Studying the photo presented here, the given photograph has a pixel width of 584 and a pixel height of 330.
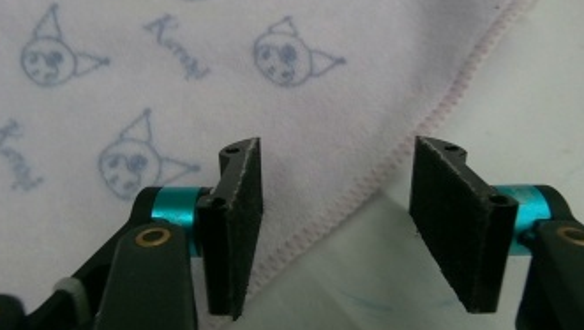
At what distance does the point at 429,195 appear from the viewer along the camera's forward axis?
0.281ft

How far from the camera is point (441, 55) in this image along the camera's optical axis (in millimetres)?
132

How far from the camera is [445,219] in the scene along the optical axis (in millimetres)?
79

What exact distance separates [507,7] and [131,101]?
0.136 metres

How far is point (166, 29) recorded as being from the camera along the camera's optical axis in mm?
135

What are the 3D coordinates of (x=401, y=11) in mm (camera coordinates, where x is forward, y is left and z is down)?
(140, -41, -57)

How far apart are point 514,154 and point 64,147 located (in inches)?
5.39

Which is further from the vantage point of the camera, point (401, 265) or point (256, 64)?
point (256, 64)

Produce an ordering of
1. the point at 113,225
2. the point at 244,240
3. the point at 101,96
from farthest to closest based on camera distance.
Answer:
1. the point at 101,96
2. the point at 113,225
3. the point at 244,240

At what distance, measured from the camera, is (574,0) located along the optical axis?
0.465 ft

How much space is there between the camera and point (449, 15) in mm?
139

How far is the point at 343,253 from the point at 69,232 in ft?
0.245

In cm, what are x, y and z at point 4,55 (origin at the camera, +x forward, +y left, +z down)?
(13.2, 9.9, -3.8)

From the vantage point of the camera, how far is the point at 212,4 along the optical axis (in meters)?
0.141

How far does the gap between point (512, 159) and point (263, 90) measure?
80mm

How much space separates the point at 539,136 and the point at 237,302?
105 millimetres

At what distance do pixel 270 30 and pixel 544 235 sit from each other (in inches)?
4.15

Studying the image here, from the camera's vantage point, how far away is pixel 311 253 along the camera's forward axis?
0.105m

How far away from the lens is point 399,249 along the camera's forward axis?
10.6 cm

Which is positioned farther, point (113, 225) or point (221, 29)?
point (221, 29)

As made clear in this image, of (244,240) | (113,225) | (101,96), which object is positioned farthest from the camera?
(101,96)

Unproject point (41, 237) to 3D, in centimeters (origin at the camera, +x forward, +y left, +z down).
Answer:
(10.5, 6.8, 2.0)
